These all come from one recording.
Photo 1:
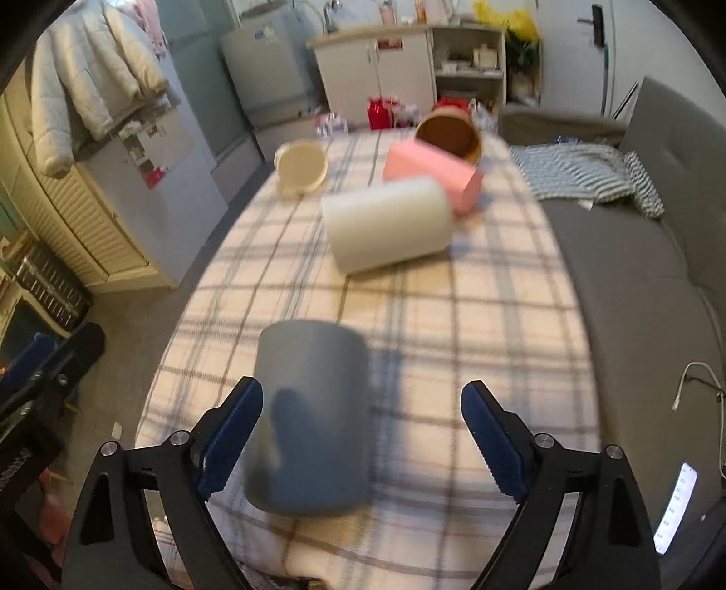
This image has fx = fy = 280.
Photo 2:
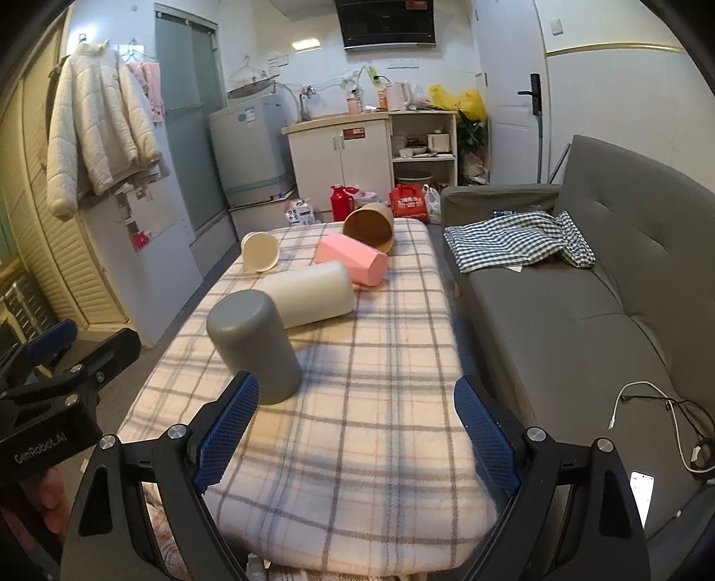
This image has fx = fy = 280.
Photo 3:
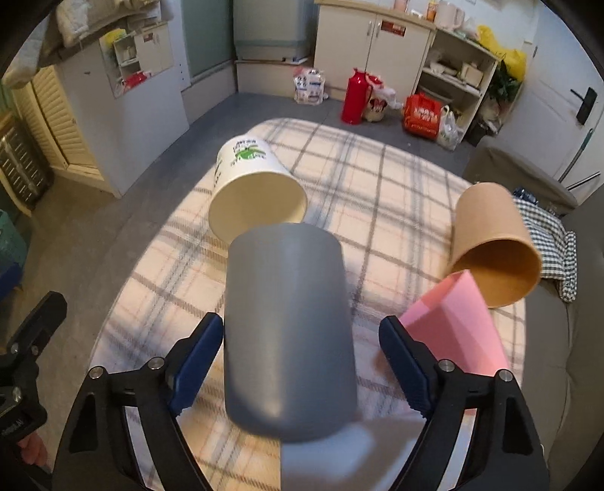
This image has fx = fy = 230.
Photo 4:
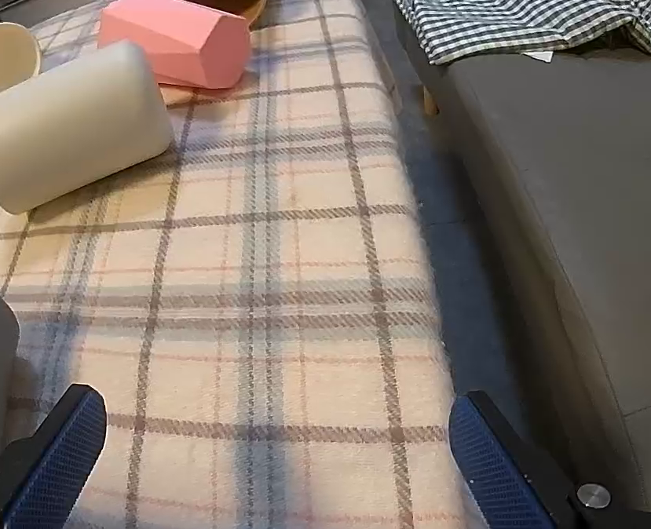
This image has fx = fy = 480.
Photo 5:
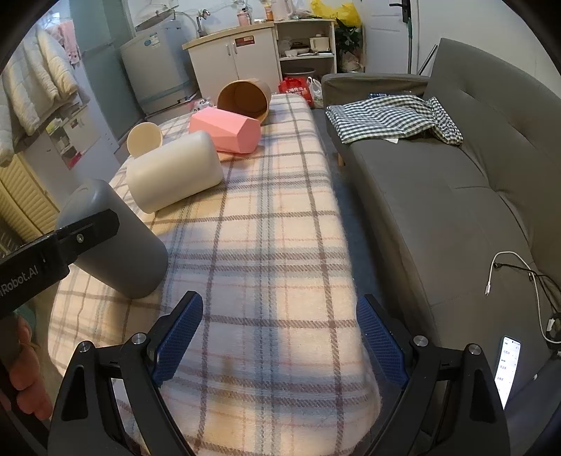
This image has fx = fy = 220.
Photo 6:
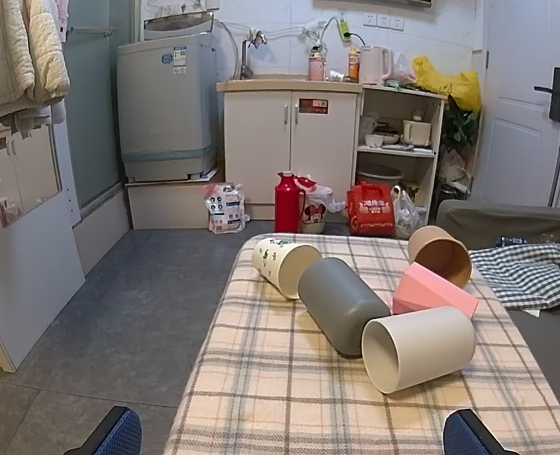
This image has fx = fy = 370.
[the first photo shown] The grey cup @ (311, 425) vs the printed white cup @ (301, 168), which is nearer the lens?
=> The grey cup.
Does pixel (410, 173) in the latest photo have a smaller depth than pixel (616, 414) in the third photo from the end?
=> No.
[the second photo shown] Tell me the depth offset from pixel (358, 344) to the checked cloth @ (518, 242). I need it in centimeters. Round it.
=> 48 cm.
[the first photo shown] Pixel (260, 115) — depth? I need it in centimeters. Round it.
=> 150 cm.
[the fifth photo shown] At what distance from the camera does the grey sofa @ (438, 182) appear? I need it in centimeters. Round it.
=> 48 cm.
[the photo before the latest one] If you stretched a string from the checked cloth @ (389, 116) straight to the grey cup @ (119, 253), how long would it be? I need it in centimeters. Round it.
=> 87 cm.
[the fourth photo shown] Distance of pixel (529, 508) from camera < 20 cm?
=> Yes.
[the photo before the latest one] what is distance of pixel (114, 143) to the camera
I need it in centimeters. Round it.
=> 115 cm.
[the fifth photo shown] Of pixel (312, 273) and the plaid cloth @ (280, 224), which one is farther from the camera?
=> The plaid cloth @ (280, 224).
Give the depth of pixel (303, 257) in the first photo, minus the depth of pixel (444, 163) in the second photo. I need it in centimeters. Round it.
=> -160 cm.
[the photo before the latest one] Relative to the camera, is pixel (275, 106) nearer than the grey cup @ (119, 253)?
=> No.
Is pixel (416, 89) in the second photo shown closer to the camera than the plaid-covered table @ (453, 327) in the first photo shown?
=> No.
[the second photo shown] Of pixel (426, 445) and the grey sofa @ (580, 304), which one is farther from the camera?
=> The grey sofa @ (580, 304).
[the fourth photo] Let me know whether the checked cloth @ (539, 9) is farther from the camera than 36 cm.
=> Yes.
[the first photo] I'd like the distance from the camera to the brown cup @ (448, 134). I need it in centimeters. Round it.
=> 32 cm.
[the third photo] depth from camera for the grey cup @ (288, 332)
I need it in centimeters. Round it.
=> 9 cm.
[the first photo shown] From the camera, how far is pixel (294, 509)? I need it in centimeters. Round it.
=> 10 cm.
